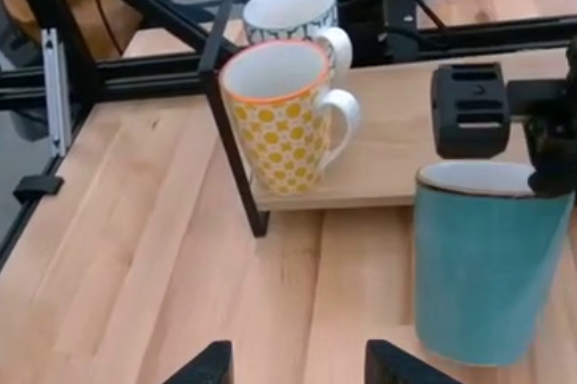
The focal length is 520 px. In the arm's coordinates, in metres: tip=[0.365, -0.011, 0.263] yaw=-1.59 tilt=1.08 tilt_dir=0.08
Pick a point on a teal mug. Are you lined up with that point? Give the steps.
Teal mug: pixel (491, 228)
Going straight down, the gripper lands: below the picture
Offset right in the picture ≈ 0.098 m
Offset up in the picture ≈ 0.150 m
Picture right, in the arm's axes = (cos(yaw), sin(yaw)) = (cos(-1.59), sin(-1.59)) = (-0.019, -1.000)
Picture up, in the arm's axes = (-sin(yaw), cos(yaw)) = (1.000, -0.019)
Move = offset right · picture right + offset up · picture up = 0.098 · (-0.019, -1.000) + 0.150 · (1.000, -0.019) = (0.148, -0.101) m
Target = tip + move = (0.365, -0.011) + (0.148, -0.101) = (0.513, -0.112) m
Length of the move = √(0.148² + (-0.101)²) = 0.179 m
Lined up (within 0.02 m)? 0.179 ≥ 0.02, so no
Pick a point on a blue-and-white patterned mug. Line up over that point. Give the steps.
Blue-and-white patterned mug: pixel (294, 11)
Going straight down, the gripper lands: below the picture
Offset right in the picture ≈ 0.001 m
Offset up in the picture ≈ 0.398 m
Picture right, in the arm's axes = (cos(yaw), sin(yaw)) = (cos(-1.59), sin(-1.59)) = (-0.019, -1.000)
Picture up, in the arm's axes = (-sin(yaw), cos(yaw)) = (1.000, -0.019)
Move = offset right · picture right + offset up · picture up = 0.001 · (-0.019, -1.000) + 0.398 · (1.000, -0.019) = (0.398, -0.009) m
Target = tip + move = (0.365, -0.011) + (0.398, -0.009) = (0.763, -0.020) m
Length of the move = √(0.398² + (-0.009)²) = 0.398 m
Lined up already (within 0.02 m)? 0.398 ≥ 0.02, so no
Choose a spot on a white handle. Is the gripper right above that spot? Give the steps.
White handle: pixel (332, 39)
Going straight down, the gripper lands: below the picture
Offset right in the picture ≈ 0.030 m
Offset up in the picture ≈ 0.370 m
Picture right, in the arm's axes = (cos(yaw), sin(yaw)) = (cos(-1.59), sin(-1.59)) = (-0.019, -1.000)
Picture up, in the arm's axes = (-sin(yaw), cos(yaw)) = (1.000, -0.019)
Move = offset right · picture right + offset up · picture up = 0.030 · (-0.019, -1.000) + 0.370 · (1.000, -0.019) = (0.369, -0.037) m
Target = tip + move = (0.365, -0.011) + (0.369, -0.037) = (0.734, -0.048) m
Length of the move = √(0.369² + (-0.037)²) = 0.371 m
Lined up (within 0.02 m)? 0.371 ≥ 0.02, so no
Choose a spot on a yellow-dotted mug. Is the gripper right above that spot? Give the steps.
Yellow-dotted mug: pixel (294, 107)
Going straight down, the gripper lands: below the picture
Offset right in the picture ≈ -0.005 m
Offset up in the picture ≈ 0.278 m
Picture right, in the arm's axes = (cos(yaw), sin(yaw)) = (cos(-1.59), sin(-1.59)) = (-0.019, -1.000)
Picture up, in the arm's axes = (-sin(yaw), cos(yaw)) = (1.000, -0.019)
Move = offset right · picture right + offset up · picture up = -0.005 · (-0.019, -1.000) + 0.278 · (1.000, -0.019) = (0.278, 0.000) m
Target = tip + move = (0.365, -0.011) + (0.278, 0.000) = (0.643, -0.011) m
Length of the move = √(0.278² + 0.000²) = 0.278 m
Lined up (within 0.02 m)? 0.278 ≥ 0.02, so no
